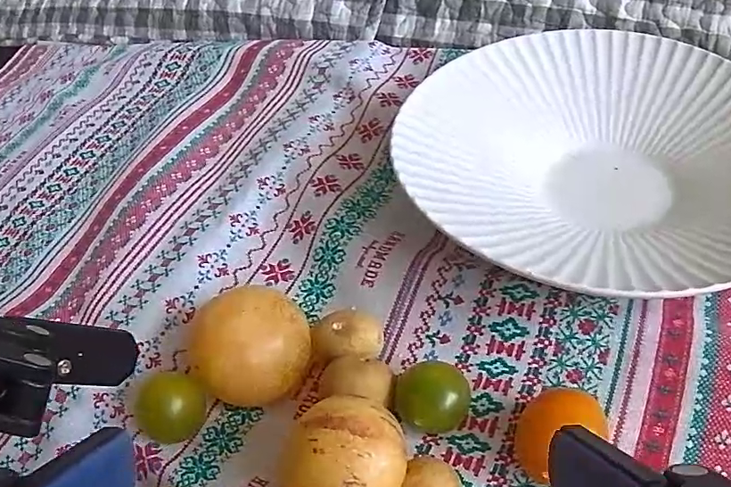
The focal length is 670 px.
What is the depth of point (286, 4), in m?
0.464
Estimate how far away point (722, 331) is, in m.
0.237
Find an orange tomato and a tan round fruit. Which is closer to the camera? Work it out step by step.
Orange tomato: pixel (557, 403), depth ≈ 21.4 cm
Tan round fruit: pixel (250, 342), depth ≈ 25.2 cm
Comparison: 21.4 < 25.2
Answer: orange tomato
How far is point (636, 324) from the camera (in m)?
0.248
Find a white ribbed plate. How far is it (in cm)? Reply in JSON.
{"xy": [592, 161], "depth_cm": 32.5}
